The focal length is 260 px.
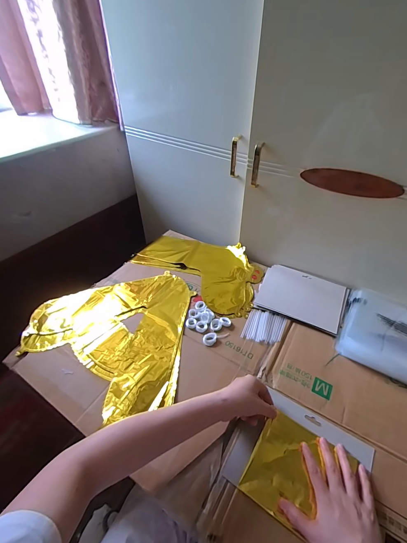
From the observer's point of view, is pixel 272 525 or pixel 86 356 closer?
pixel 272 525

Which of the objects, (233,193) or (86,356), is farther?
(233,193)

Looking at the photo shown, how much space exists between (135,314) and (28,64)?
4.626 ft

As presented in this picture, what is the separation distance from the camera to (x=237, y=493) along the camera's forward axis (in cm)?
39.4

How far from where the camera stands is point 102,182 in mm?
1058

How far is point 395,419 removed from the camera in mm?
467

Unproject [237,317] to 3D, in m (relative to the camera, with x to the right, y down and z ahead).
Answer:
(0.084, 0.113, 0.632)

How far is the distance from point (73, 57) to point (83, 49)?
49 mm

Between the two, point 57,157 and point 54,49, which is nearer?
point 57,157

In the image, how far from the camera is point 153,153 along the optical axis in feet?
3.202

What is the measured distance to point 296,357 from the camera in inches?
21.88

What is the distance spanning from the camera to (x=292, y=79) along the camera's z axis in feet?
1.915

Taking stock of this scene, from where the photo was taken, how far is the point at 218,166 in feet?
3.354

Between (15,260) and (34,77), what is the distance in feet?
3.307

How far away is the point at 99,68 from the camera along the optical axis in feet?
3.347

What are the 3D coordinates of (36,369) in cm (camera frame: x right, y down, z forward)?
(-35.1, 20.6, 54.6)

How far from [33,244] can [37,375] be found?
556 millimetres

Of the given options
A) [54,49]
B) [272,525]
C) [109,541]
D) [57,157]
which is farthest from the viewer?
[54,49]

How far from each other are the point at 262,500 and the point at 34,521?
30.6cm

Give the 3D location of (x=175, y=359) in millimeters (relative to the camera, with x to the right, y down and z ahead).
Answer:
(-58, 184, 547)

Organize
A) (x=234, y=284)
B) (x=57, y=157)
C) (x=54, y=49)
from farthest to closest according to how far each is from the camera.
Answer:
(x=54, y=49), (x=57, y=157), (x=234, y=284)

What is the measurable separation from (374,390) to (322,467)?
0.188 meters

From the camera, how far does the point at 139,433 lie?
0.345m
